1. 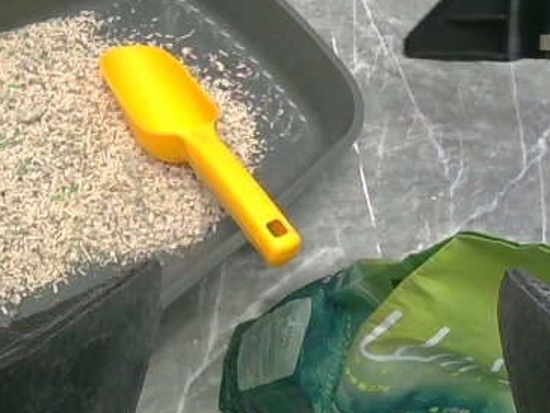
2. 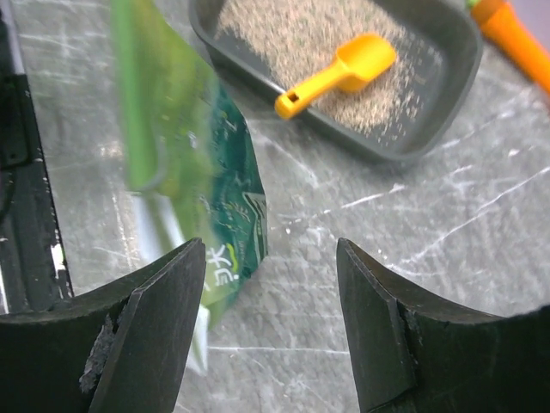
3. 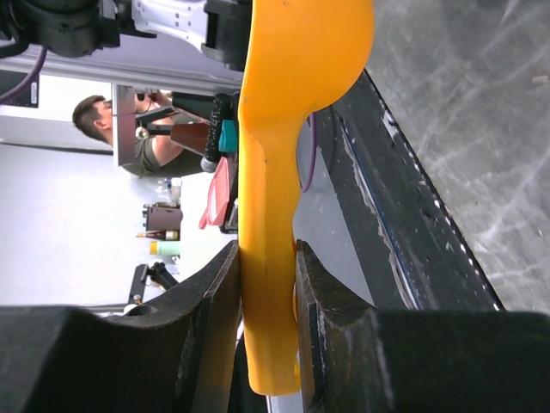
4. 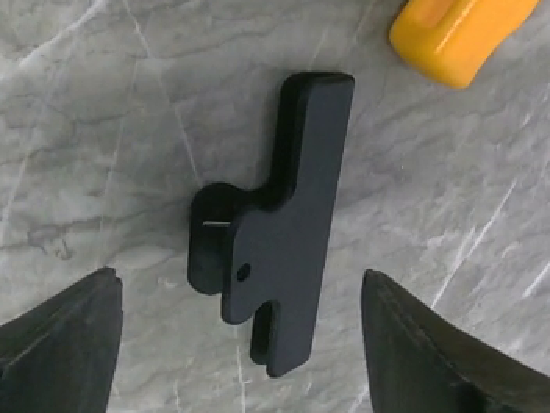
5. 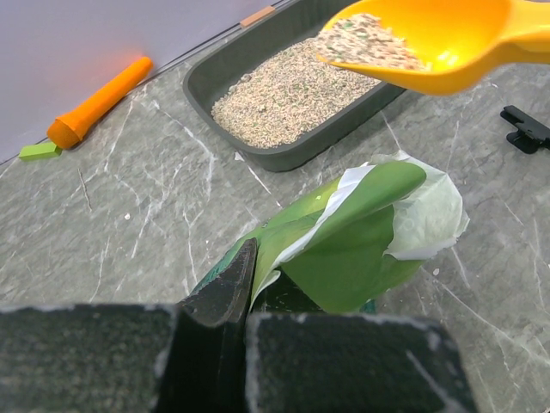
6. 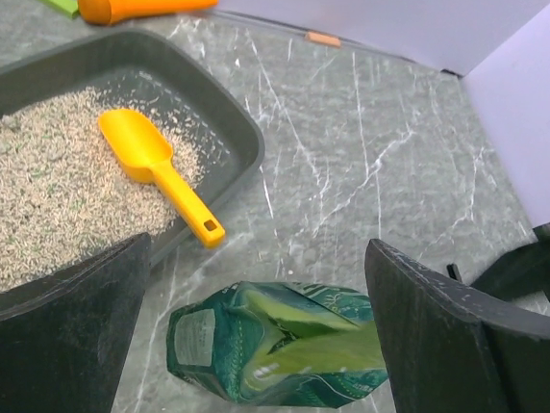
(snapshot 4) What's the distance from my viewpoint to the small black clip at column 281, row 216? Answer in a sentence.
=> The camera is separated from the small black clip at column 281, row 216 by 17.3 cm.
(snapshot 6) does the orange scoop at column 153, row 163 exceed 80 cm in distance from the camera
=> No
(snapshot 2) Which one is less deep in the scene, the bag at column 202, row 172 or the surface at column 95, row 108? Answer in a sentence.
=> Comparing how far the bag at column 202, row 172 and the surface at column 95, row 108 are from the camera, the nearer is the bag at column 202, row 172.
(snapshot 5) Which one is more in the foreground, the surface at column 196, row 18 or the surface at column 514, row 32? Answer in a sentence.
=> Between the surface at column 196, row 18 and the surface at column 514, row 32, the one that comes first in depth is the surface at column 514, row 32.
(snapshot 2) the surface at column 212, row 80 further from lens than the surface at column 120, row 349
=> Yes
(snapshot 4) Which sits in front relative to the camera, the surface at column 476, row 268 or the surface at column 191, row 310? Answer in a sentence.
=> Depth-wise, of the surface at column 476, row 268 and the surface at column 191, row 310, the nearer is the surface at column 191, row 310.
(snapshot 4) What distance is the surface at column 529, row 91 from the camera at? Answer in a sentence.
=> The distance between the camera and the surface at column 529, row 91 comes out to 20.4 cm.
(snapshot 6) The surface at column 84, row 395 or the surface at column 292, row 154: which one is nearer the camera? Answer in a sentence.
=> Between the surface at column 84, row 395 and the surface at column 292, row 154, the lens is nearest to the surface at column 84, row 395.
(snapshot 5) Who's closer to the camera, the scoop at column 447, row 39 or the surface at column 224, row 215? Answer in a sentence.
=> The scoop at column 447, row 39 and the surface at column 224, row 215 differ in depth, and the closer of them is the scoop at column 447, row 39.
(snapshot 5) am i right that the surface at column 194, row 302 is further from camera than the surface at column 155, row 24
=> No
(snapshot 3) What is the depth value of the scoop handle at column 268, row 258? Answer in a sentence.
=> The scoop handle at column 268, row 258 sits 12.9 cm from the camera.
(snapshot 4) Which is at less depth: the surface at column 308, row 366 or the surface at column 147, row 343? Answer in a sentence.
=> Between the surface at column 308, row 366 and the surface at column 147, row 343, the one more in the foreground is the surface at column 147, row 343.
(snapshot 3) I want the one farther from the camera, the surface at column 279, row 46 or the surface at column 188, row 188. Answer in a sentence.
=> As for the surface at column 279, row 46 and the surface at column 188, row 188, the farther away is the surface at column 188, row 188.
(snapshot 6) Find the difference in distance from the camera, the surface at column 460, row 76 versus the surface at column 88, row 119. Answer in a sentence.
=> The surface at column 460, row 76 sits deeper in the scene than the surface at column 88, row 119, by 50.0 cm.
